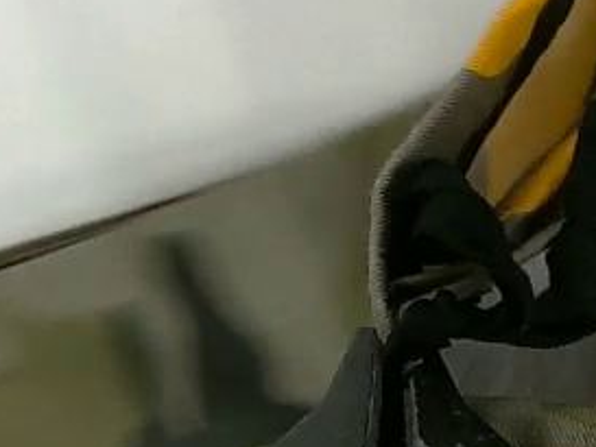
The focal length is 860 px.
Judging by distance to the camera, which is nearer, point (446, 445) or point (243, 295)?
point (446, 445)

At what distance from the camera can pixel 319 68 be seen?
0.247 metres

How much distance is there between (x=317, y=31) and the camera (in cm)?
24.6

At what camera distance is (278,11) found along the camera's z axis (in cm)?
24.8

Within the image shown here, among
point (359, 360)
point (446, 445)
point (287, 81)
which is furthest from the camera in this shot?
point (287, 81)

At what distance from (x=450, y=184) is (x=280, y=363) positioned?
130 mm

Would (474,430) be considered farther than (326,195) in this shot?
No

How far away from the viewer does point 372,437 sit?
0.317 ft

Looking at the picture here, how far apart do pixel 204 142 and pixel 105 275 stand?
0.162 feet

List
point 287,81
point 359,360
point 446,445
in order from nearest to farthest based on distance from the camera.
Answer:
1. point 446,445
2. point 359,360
3. point 287,81

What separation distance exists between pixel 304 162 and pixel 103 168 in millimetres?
59

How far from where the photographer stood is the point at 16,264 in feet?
0.868

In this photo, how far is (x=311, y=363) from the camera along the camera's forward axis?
254mm

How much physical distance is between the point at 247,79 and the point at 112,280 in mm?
72

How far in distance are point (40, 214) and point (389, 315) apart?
15.6cm

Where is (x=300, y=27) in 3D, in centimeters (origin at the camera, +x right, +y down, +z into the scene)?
(0.1, -5.6, 24.7)

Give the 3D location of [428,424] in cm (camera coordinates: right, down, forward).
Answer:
(1.6, 2.4, 9.9)

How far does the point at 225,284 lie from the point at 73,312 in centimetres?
4.7

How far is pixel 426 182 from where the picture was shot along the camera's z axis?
0.135m

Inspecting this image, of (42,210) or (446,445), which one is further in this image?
(42,210)

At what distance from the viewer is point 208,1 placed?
0.250 m

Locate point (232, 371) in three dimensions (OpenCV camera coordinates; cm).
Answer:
(-1.9, 4.4, 25.8)

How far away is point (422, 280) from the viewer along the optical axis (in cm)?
13.7
